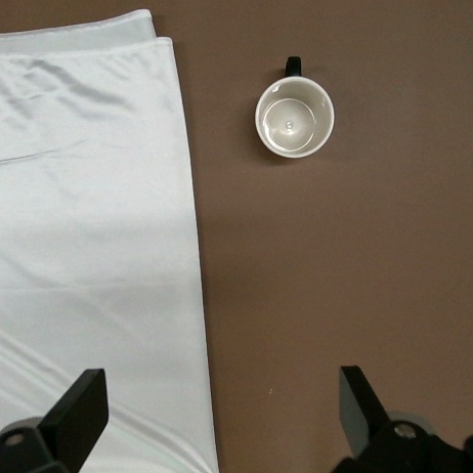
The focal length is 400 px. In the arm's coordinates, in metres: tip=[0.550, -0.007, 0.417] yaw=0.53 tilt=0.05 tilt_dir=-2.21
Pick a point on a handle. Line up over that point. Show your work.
Handle: at (294, 63)
Where the gripper would land: (251, 231)
Gap right in the picture ≈ 0.057 m
Gap up in the picture ≈ 0.218 m
Picture right, in the arm's axes = (cos(yaw), sin(yaw)) = (cos(0.53), sin(0.53)) = (0.863, 0.506)
Picture up, in the arm's axes = (-sin(yaw), cos(yaw)) = (-0.506, 0.863)
Move = gap right · picture right + gap up · picture up = 0.057 · (0.863, 0.506) + 0.218 · (-0.506, 0.863) = (-0.061, 0.217) m
Target = tip + move = (0.550, -0.007) + (-0.061, 0.217) = (0.489, 0.210) m
Length of the move = √((-0.061)² + 0.217²) = 0.225 m
Lined up before moving (within 0.02 m)? 0.225 ≥ 0.02, so no
